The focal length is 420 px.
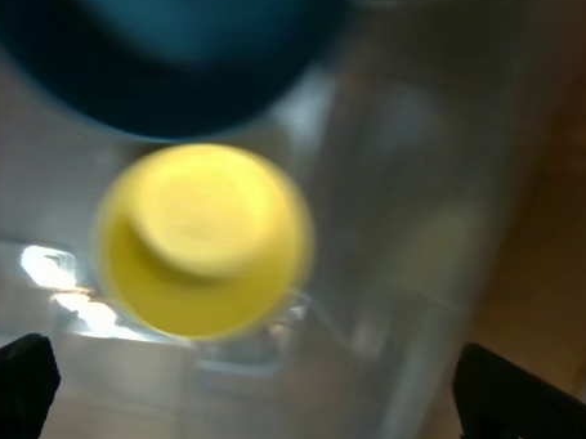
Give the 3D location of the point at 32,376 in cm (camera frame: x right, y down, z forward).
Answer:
(-5.4, 3.3, 8.2)

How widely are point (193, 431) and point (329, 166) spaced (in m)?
0.249

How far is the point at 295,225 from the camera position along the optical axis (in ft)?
1.010

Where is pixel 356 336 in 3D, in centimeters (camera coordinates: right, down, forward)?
(5.2, 10.0, 36.3)

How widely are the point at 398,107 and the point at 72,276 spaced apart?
265mm

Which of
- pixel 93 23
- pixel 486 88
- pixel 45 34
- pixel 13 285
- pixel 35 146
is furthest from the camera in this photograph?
pixel 486 88

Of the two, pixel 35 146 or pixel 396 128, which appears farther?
pixel 396 128

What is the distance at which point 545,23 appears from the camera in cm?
32.5

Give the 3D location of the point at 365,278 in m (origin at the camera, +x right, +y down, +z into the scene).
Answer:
(0.057, 0.048, 0.348)

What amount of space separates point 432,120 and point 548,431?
282 millimetres

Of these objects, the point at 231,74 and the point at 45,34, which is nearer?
the point at 45,34

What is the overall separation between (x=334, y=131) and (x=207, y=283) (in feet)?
0.465

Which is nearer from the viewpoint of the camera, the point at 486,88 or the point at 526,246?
the point at 486,88

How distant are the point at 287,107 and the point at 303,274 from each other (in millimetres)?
128

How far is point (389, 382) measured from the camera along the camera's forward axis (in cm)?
38.8

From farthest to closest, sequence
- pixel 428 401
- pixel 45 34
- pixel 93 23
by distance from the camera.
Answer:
1. pixel 428 401
2. pixel 93 23
3. pixel 45 34

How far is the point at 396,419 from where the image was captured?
0.403 m

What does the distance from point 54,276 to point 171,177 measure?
111 mm

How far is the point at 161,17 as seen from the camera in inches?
9.53

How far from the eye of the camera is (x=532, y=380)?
0.255ft

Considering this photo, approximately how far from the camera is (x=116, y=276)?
266 millimetres

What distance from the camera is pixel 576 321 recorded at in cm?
42.3

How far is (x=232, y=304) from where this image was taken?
0.961ft
